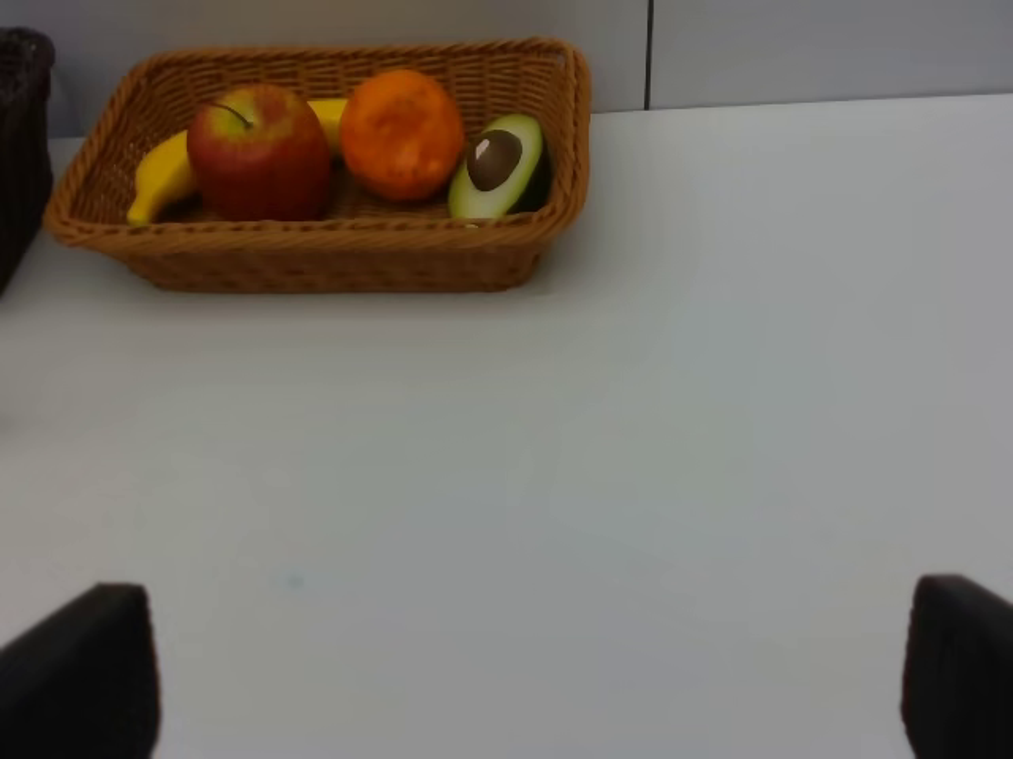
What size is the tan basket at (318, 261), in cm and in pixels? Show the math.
Actual size ≈ 29.3 cm
Opposite edges: (68, 169), (589, 164)
Size in pixels = √((589 - 68)² + (169 - 164)²) = 521 px
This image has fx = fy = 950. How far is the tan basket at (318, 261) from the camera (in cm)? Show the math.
Depth = focal length · actual size / size in pixels = 950 · 29.3 / 521 = 53.4 cm
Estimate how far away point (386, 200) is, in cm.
57.2
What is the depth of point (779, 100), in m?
0.65
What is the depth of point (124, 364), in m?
0.53
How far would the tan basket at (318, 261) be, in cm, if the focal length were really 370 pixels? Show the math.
Depth = focal length · actual size / size in pixels = 370 · 29.3 / 521 = 20.8 cm
